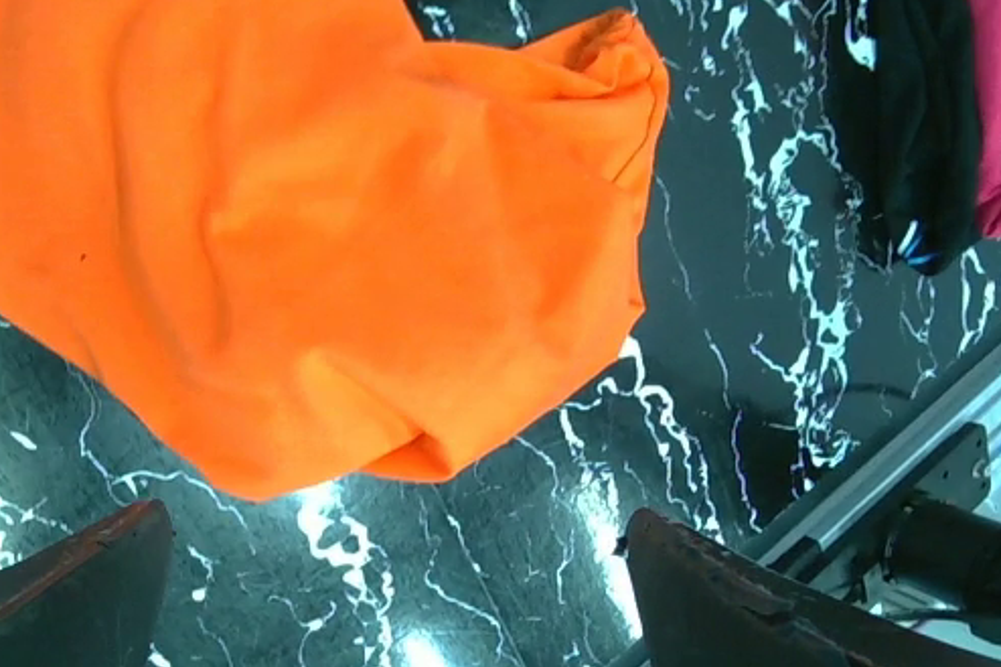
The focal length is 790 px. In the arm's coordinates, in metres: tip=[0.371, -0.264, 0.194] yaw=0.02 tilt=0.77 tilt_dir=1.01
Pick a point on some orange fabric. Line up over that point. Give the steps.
Orange fabric: pixel (333, 240)
Where the gripper would land: (215, 382)
Error right in the picture ≈ 0.043 m
Error up in the picture ≈ 0.047 m
Picture right, in the arm's axes = (cos(yaw), sin(yaw)) = (cos(0.02), sin(0.02)) = (1.000, 0.020)
Picture up, in the arm's axes = (-sin(yaw), cos(yaw)) = (-0.020, 1.000)
Move = error right × picture right + error up × picture up = 0.043 × (1.000, 0.020) + 0.047 × (-0.020, 1.000) = (0.042, 0.048) m
Target = tip + move = (0.371, -0.264) + (0.042, 0.048) = (0.413, -0.216) m
Distance to move = √(0.042² + 0.048²) = 0.064 m
Lined up before the move (within 0.02 m)? 0.064 ≥ 0.02, so no
